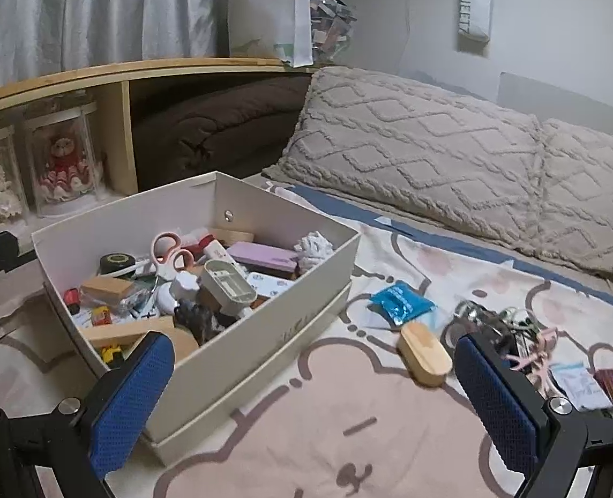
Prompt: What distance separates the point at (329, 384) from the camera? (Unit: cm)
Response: Maybe 32.0 cm.

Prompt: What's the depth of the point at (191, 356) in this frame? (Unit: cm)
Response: Maybe 20.3 cm.

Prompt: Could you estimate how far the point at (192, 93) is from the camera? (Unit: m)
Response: Around 0.762 m.

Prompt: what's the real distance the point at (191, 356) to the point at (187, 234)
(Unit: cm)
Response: About 28.5 cm, straight-line.

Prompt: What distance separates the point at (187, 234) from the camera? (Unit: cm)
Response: That's 45.5 cm.

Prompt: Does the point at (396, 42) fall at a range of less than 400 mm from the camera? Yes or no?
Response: no

